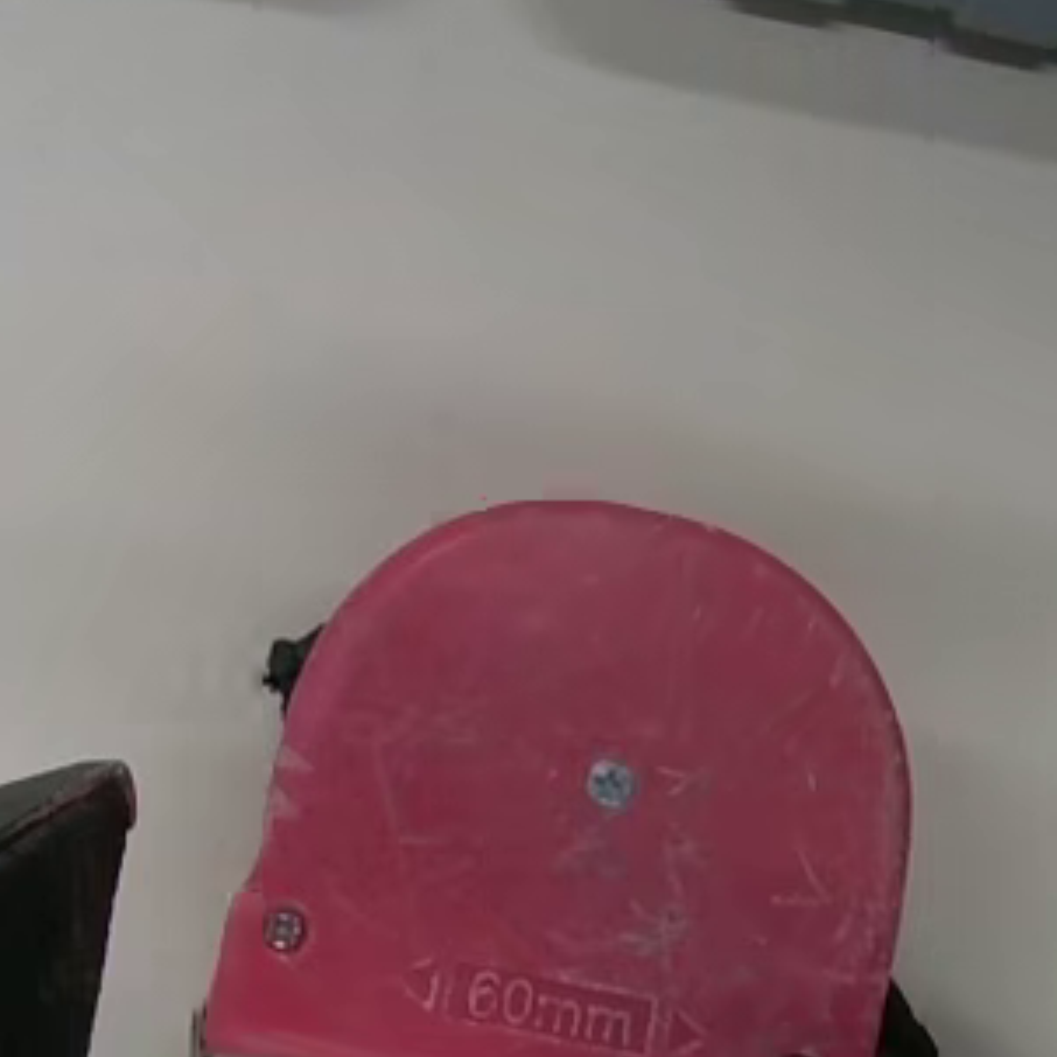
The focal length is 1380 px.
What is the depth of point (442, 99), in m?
0.156
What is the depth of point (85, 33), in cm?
15.5
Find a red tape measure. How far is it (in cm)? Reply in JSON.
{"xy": [575, 824], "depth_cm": 12.4}
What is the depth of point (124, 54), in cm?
15.5
